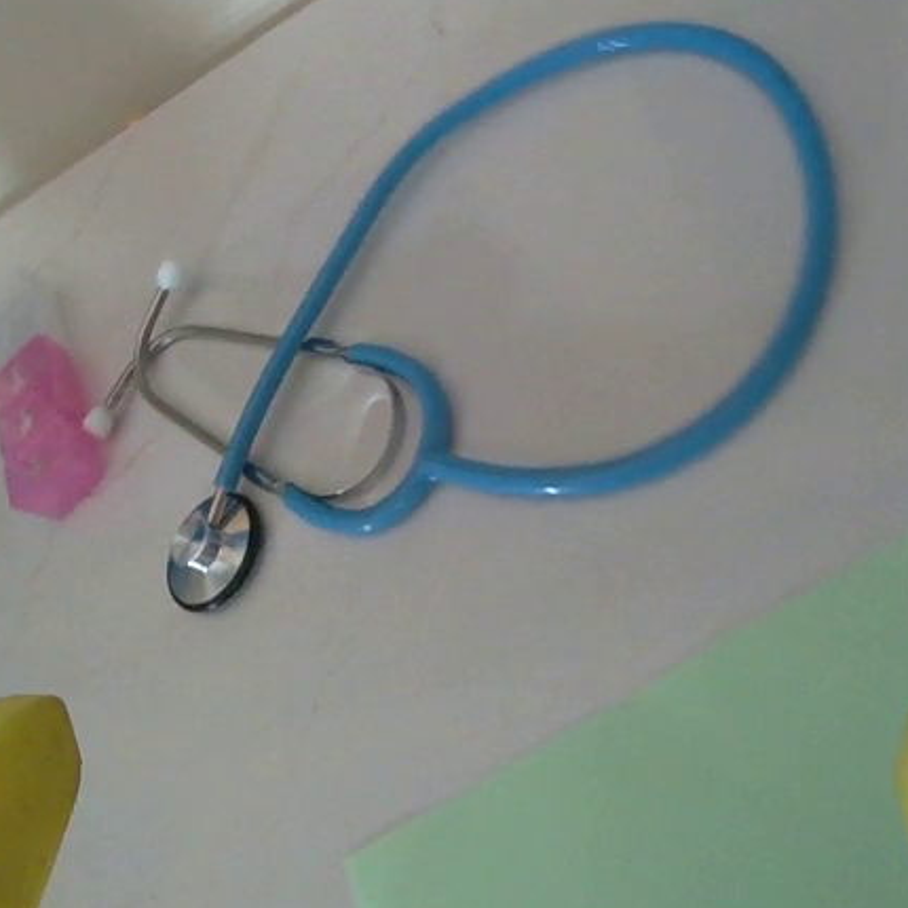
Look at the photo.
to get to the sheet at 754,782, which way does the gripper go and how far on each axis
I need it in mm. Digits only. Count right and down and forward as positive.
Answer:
(65, 89, 72)
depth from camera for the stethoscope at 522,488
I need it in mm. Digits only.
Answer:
251
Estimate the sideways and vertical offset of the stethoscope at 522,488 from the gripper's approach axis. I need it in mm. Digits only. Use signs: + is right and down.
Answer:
(11, 53)
